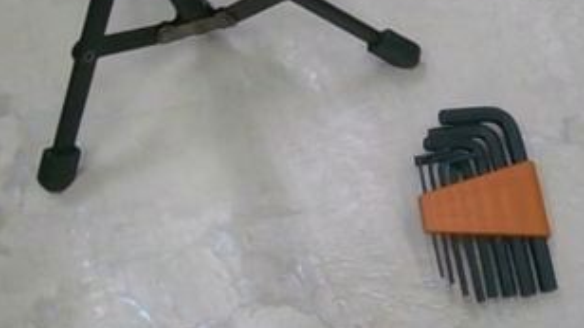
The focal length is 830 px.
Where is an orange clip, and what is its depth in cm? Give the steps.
Pixel: (484, 201)
Endpoints: (423, 227), (543, 197)
Apparent span = sqrt((543 - 423)^2 + (227 - 197)^2) = 124 px
Actual span ≈ 4.9 cm
Depth = focal length * actual span / apparent span = 830 * 4.9 / 124 = 32.8 cm
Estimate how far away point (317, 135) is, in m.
0.36
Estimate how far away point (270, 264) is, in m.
0.34
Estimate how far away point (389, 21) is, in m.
0.37
